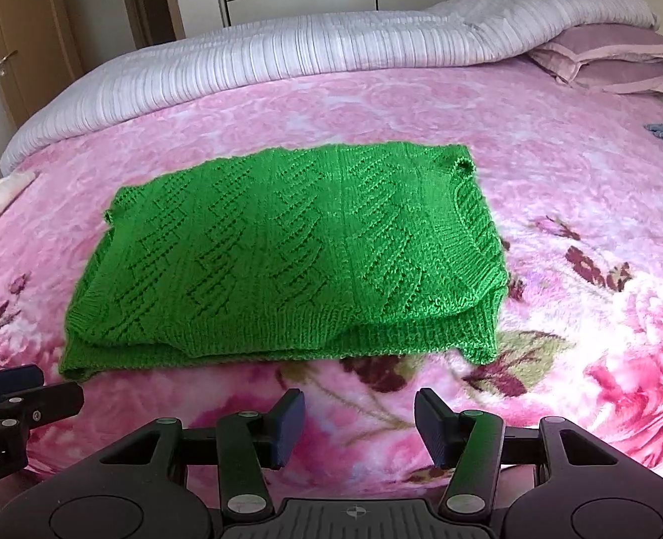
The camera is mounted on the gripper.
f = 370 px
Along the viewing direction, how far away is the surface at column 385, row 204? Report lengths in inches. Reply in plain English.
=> About 12.6 in.
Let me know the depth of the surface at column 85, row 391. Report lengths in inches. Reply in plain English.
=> Looks like 9.3 in.
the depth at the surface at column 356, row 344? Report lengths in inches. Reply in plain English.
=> Approximately 9.0 in.
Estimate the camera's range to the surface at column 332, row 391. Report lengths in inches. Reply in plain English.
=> 8.8 in, roughly.
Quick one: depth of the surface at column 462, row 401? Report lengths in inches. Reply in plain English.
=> 8.1 in from the camera.
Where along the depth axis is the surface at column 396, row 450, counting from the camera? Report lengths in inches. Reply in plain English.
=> Estimated at 7.6 in.
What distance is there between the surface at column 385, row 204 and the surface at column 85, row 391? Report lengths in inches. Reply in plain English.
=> Close to 11.8 in.
